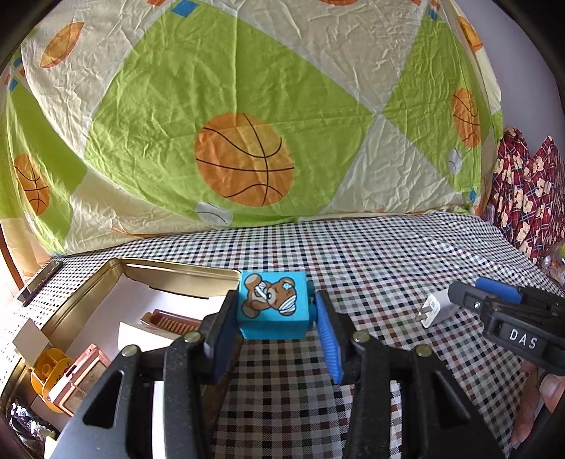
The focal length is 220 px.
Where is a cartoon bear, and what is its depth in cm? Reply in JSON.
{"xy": [263, 295], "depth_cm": 11.4}
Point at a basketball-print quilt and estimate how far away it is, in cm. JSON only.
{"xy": [146, 117], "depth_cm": 25.4}
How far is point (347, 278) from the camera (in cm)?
26.0
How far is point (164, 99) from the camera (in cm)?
24.6
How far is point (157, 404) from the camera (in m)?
0.093
